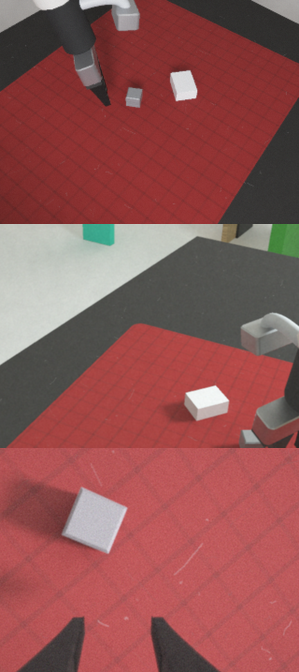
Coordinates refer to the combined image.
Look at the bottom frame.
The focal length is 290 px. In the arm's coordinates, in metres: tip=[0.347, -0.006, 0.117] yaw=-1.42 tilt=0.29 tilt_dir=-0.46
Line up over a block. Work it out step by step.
Block: at (94, 520)
Spot straight below the gripper: (107, 607)
Offset right in the picture ≈ -0.008 m
Offset up in the picture ≈ 0.046 m
Picture right, in the arm's axes = (cos(yaw), sin(yaw)) = (cos(-1.42), sin(-1.42)) = (0.150, -0.989)
Picture up, in the arm's axes = (-sin(yaw), cos(yaw)) = (0.989, 0.150)
Move = offset right × picture right + offset up × picture up = -0.008 × (0.150, -0.989) + 0.046 × (0.989, 0.150) = (0.044, 0.015) m
New position = tip + move = (0.347, -0.006) + (0.044, 0.015) = (0.391, 0.009) m
Length of the move = √(0.044² + 0.015²) = 0.046 m
Lined up to begin with (within 0.02 m)? 0.046 ≥ 0.02, so no
